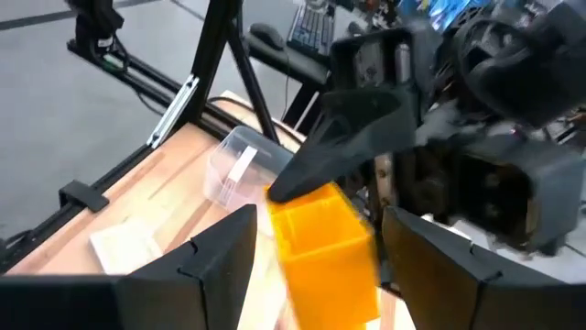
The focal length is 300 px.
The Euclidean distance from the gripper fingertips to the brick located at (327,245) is 1 centimetre.
